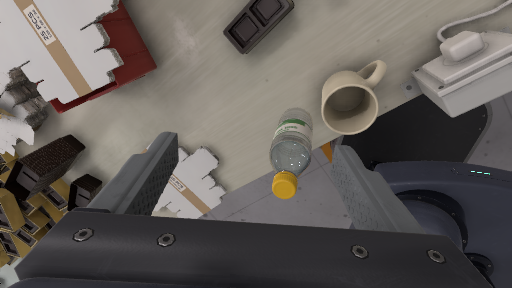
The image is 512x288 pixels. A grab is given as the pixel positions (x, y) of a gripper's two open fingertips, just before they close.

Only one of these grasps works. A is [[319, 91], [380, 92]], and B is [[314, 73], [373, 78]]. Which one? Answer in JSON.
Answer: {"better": "A", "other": "finger_hits_object"}

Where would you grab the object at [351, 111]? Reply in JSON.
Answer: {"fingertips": [[320, 91], [380, 98]]}

